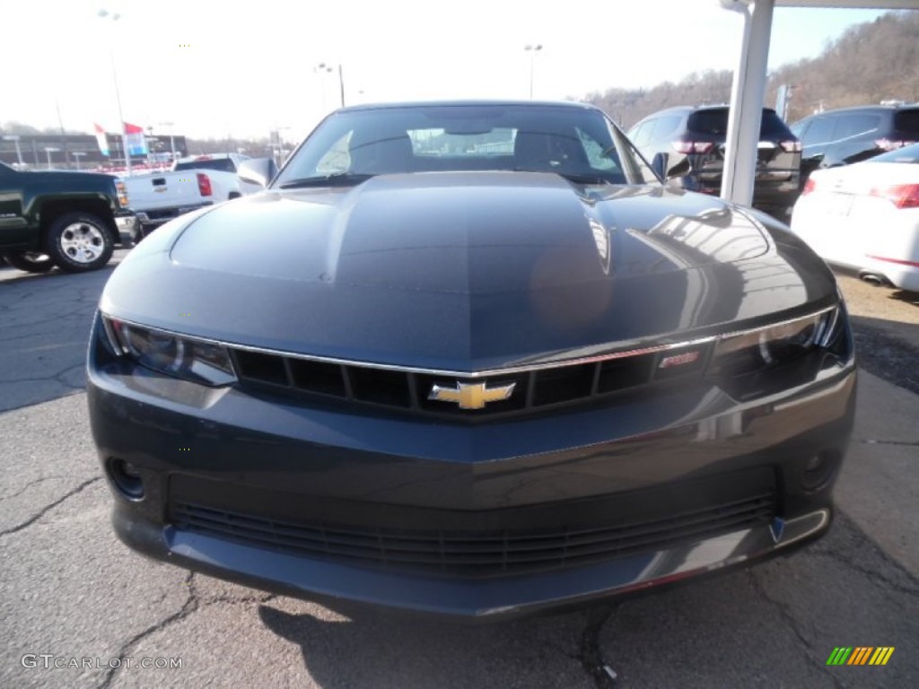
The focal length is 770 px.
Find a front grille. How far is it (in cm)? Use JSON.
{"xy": [474, 542], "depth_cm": 175.3}
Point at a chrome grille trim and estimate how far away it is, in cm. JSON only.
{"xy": [494, 370], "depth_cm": 165.9}
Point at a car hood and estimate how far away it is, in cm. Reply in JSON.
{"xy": [465, 271], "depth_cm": 186.4}
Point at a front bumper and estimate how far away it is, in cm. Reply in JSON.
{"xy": [468, 492], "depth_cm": 167.3}
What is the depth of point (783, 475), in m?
1.876
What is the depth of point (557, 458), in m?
1.677
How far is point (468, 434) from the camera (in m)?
1.680
